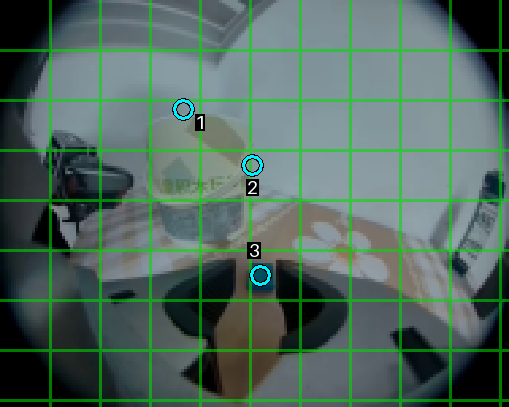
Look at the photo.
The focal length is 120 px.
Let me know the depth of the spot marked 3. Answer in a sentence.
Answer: I'd estimate 127 mm.
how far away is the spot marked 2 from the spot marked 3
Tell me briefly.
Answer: Close to 458 mm.
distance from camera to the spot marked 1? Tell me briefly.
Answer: 461 mm.
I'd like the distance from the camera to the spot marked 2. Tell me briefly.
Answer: 514 mm, roughly.
